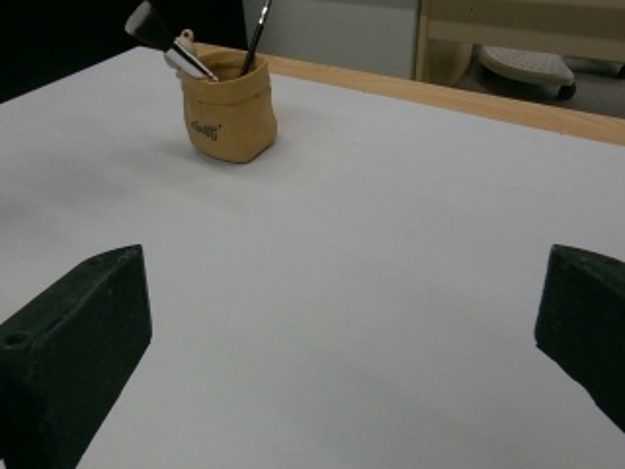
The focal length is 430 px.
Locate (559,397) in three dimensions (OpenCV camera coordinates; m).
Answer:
(0.119, 0.079, 0.206)

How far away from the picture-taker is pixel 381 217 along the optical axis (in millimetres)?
315

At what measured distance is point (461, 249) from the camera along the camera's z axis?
28.5 cm

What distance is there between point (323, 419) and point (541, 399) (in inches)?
4.18

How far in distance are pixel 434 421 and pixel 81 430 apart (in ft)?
0.58

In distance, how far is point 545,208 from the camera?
311 millimetres

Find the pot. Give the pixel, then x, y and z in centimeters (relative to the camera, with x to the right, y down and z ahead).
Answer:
(229,118), at (-6.9, -9.7, 35.4)

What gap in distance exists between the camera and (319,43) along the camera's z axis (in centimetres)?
158.0

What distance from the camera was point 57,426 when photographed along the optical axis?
6.0 cm

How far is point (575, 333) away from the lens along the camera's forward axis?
0.265 feet

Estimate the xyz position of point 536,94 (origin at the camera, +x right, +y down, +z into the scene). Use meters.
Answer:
(0.910, -0.569, 1.732)

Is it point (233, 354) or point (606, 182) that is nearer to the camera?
point (233, 354)

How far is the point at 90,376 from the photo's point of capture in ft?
0.22

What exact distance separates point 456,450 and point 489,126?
1.013 feet

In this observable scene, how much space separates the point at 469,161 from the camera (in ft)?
1.19

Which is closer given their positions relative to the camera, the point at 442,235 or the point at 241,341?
the point at 241,341

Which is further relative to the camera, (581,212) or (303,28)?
(303,28)

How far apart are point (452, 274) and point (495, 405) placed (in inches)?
3.38
